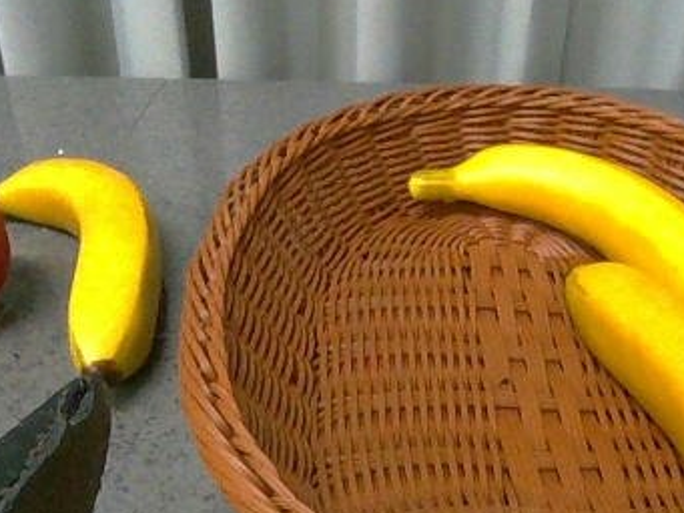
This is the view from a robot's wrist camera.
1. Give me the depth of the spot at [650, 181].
About 39.7 centimetres
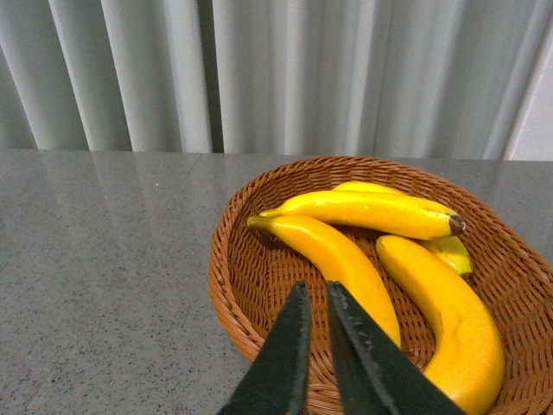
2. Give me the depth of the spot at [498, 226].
About 30.5 centimetres
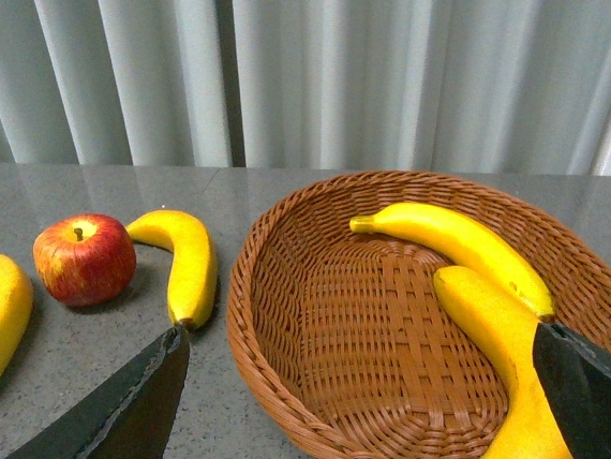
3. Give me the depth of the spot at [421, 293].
About 35.0 centimetres
